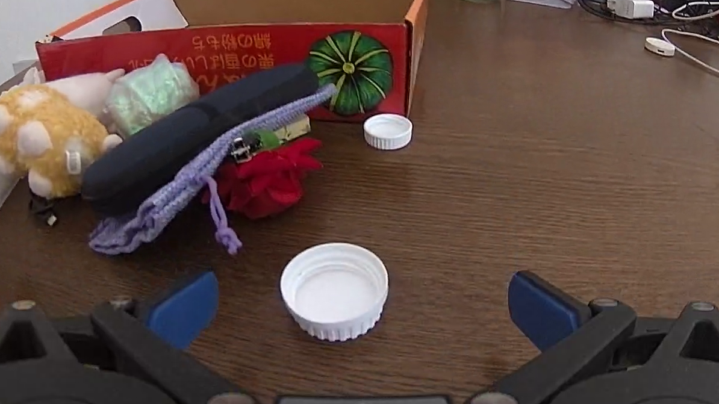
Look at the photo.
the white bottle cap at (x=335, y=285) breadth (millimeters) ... 41
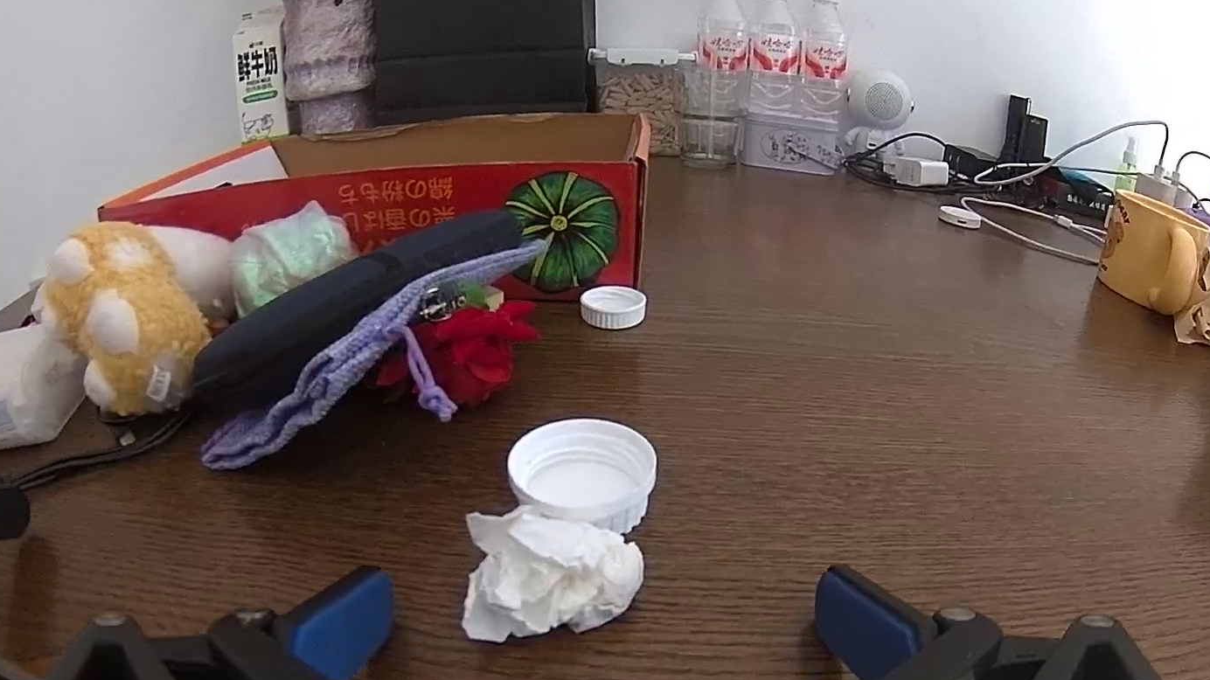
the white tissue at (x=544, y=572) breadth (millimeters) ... 25
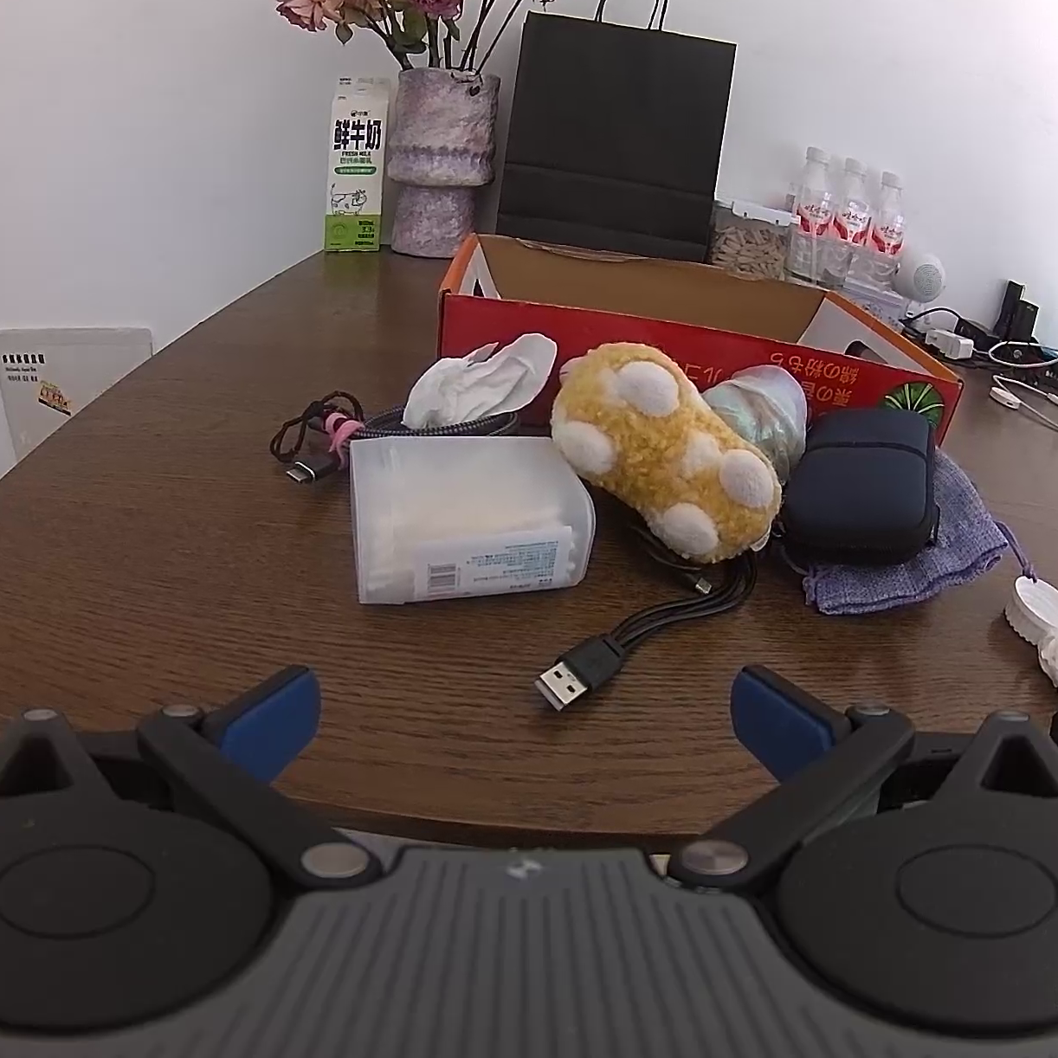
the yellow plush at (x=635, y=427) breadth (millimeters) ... 50
